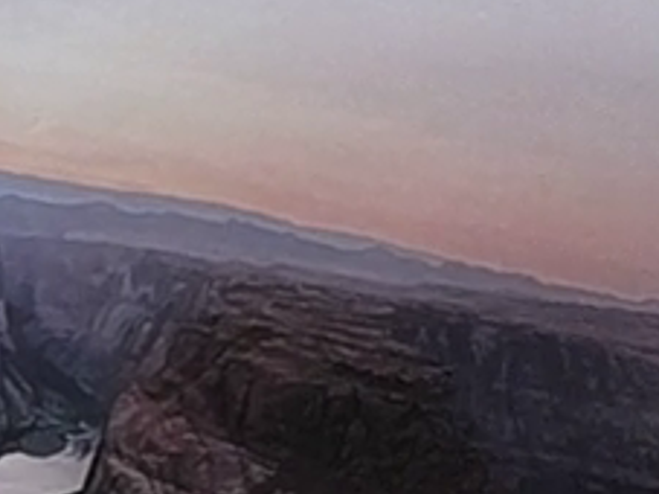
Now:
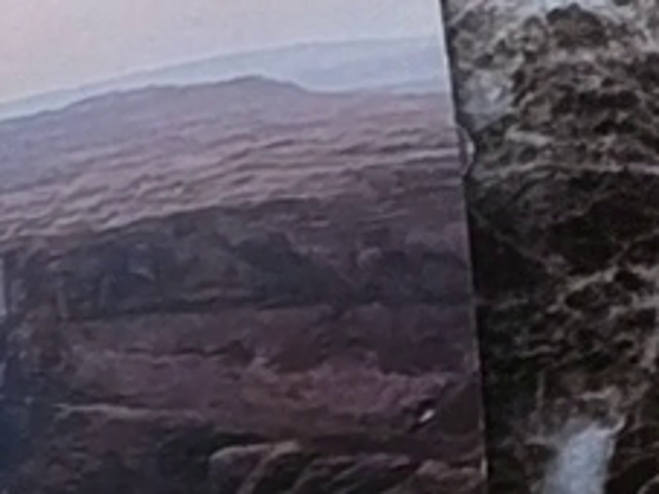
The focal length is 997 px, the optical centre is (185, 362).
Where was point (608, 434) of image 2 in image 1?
out of view
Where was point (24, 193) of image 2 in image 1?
out of view
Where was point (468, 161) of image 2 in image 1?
out of view
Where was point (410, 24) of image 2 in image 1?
out of view
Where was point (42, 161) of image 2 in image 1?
out of view
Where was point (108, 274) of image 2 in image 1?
out of view
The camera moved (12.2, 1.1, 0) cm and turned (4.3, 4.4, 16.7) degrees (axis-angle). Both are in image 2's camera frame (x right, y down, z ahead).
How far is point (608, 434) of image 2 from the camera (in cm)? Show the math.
In image 1: out of view, so can't triangulate
Depth by eye ~ 9.6 cm
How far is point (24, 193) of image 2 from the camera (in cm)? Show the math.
In image 1: out of view, so can't triangulate
Depth by eye ~ 12.3 cm
